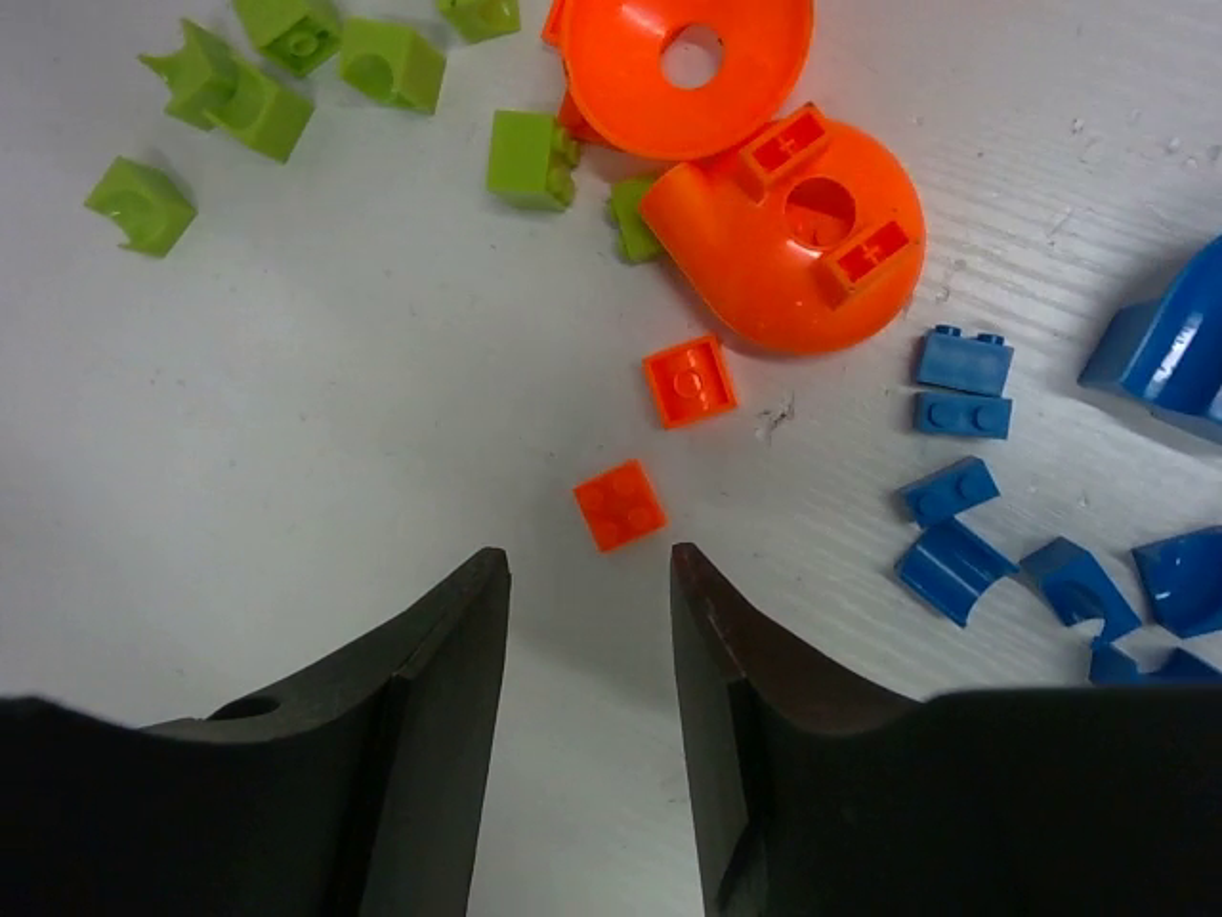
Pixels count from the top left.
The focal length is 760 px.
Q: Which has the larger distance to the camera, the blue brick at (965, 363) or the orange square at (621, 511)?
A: the orange square
